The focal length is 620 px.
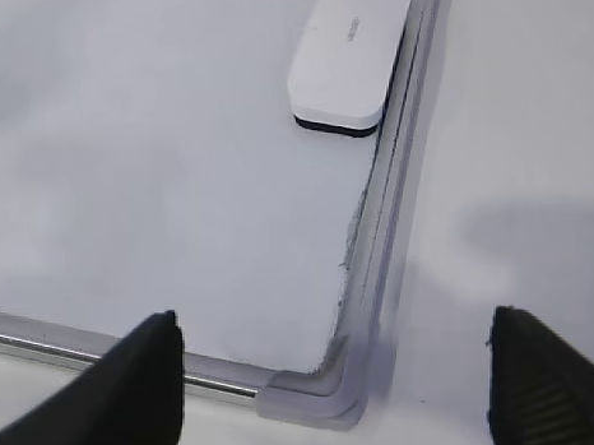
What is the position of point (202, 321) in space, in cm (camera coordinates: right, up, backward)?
(-4.9, -5.2, -32.9)

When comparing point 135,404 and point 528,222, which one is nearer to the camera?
point 135,404

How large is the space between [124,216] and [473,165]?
0.213 meters

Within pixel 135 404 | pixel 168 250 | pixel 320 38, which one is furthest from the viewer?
pixel 320 38

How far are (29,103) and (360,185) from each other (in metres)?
0.228

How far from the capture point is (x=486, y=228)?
35.8 centimetres

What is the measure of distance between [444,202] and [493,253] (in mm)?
44

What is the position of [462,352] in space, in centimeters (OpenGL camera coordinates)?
(8.5, -6.7, -31.6)

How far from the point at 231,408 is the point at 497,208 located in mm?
190

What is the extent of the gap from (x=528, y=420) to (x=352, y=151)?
29.8 centimetres

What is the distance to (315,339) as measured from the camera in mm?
319

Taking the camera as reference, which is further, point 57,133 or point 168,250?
point 57,133

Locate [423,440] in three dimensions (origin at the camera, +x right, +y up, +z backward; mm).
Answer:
(60, -103, -293)

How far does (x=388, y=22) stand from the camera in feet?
1.349

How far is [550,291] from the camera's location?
333 millimetres

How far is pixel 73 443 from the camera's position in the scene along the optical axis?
78 mm

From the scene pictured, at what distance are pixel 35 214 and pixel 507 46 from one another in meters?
0.336

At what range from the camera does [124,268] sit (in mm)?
352

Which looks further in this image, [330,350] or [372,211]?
[372,211]

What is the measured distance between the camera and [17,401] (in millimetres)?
316

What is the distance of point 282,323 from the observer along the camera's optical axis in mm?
325

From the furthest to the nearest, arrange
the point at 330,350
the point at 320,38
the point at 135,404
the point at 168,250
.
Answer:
1. the point at 320,38
2. the point at 168,250
3. the point at 330,350
4. the point at 135,404

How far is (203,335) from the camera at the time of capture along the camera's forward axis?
324 millimetres
